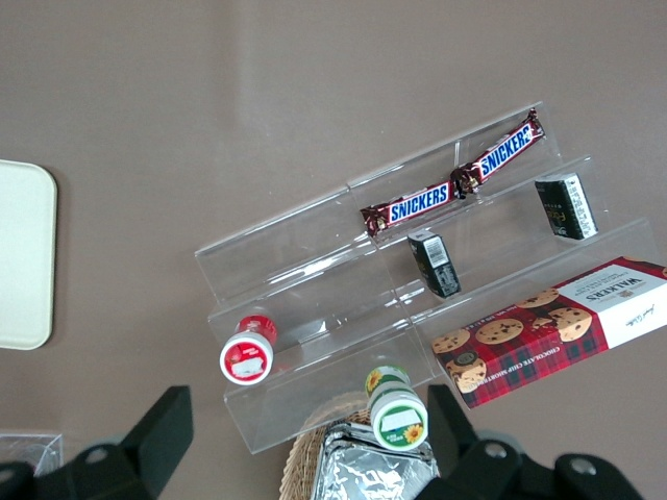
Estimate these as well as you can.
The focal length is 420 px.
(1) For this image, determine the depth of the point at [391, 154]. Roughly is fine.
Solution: 567 millimetres
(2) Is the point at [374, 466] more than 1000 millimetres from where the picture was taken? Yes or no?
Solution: no
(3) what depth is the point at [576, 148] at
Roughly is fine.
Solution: 581 millimetres
